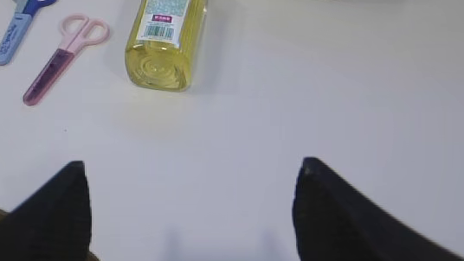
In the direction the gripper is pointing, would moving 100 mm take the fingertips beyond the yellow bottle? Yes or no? no
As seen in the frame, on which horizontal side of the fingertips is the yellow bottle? left
